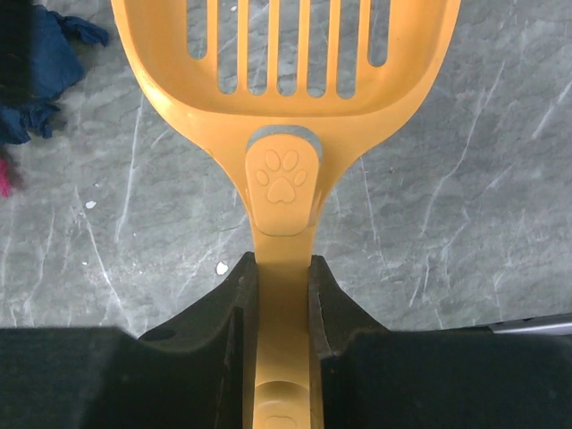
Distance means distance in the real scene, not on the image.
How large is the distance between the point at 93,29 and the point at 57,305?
0.670 ft

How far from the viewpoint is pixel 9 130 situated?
0.26m

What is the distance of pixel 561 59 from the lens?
254mm

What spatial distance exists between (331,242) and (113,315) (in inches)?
7.02

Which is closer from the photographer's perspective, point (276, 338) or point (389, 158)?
point (276, 338)

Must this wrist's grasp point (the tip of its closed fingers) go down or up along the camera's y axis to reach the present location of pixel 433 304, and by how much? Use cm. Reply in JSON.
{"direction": "down", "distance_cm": 5.1}

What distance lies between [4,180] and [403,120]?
0.936 feet

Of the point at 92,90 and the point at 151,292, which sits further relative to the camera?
the point at 151,292

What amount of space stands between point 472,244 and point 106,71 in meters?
0.29

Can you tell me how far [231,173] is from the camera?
4.65 inches

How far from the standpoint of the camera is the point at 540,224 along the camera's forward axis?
27.8 cm

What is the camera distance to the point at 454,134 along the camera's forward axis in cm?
26.8

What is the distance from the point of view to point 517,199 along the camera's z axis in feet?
0.90

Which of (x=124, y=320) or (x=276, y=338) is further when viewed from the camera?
(x=124, y=320)

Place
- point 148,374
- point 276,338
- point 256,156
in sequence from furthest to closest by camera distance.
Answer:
point 276,338, point 256,156, point 148,374

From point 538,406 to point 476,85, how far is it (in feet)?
0.91

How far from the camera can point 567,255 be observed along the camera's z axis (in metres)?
0.28

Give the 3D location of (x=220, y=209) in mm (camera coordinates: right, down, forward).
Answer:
(-48, -4, 285)

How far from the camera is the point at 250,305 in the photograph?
4.37 inches

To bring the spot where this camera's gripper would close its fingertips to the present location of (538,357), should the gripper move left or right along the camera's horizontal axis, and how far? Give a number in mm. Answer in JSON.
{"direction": "right", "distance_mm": 21}

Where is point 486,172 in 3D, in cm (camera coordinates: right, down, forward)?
(14.4, -3.0, 27.2)

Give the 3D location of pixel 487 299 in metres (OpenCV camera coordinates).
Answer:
(0.155, 0.066, 0.291)

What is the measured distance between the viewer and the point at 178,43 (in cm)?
13.2

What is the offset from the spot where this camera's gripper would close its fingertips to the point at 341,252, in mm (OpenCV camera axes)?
(42, 10, 139)

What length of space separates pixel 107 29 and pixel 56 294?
0.655 ft

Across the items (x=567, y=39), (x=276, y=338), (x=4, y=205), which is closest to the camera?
(x=276, y=338)

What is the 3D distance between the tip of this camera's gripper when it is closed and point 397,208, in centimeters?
15.5
